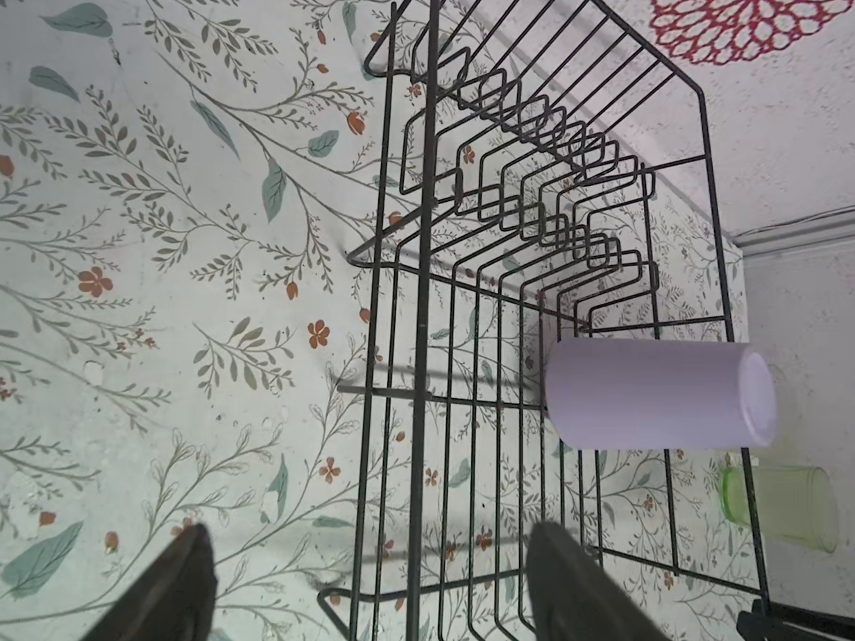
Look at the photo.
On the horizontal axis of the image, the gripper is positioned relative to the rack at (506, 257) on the left.
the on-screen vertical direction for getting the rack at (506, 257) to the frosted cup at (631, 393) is down
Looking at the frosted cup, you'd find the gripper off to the left in this shot.
